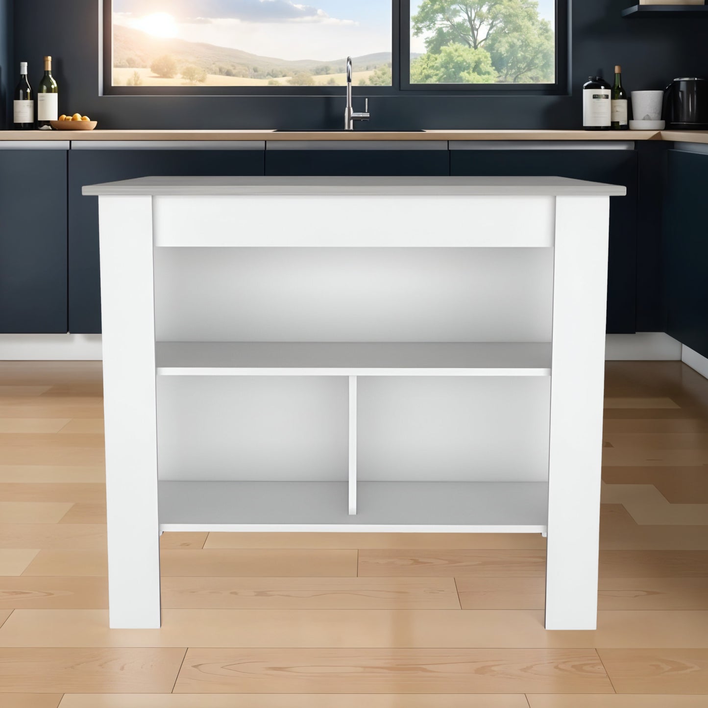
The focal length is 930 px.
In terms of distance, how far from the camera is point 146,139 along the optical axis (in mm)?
3672

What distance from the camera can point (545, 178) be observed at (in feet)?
6.33

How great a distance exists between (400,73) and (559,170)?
104cm

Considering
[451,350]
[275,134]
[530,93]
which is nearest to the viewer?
[451,350]

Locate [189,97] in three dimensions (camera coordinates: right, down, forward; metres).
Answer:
(-0.74, -1.17, 4.22)

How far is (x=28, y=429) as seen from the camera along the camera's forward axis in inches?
115

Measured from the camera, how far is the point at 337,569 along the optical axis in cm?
194

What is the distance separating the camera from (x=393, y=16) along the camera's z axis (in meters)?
4.34

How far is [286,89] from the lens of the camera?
4320 millimetres

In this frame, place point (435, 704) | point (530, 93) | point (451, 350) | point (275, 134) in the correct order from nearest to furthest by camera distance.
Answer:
point (435, 704) → point (451, 350) → point (275, 134) → point (530, 93)

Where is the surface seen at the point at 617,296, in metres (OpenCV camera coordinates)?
(1.07, -0.23, 3.77)

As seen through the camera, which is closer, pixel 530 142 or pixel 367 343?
pixel 367 343

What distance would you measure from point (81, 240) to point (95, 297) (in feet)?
0.77

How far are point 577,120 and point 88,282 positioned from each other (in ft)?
7.46

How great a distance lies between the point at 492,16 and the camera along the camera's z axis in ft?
14.3

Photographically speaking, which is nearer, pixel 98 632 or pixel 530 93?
pixel 98 632

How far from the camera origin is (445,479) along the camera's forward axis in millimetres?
1999

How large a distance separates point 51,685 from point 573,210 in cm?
116

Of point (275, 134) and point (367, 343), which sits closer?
point (367, 343)

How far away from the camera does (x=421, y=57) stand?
436cm

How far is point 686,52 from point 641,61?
0.20 metres

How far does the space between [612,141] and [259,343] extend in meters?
2.29

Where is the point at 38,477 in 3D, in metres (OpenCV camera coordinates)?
(-0.84, 0.33, 2.48)
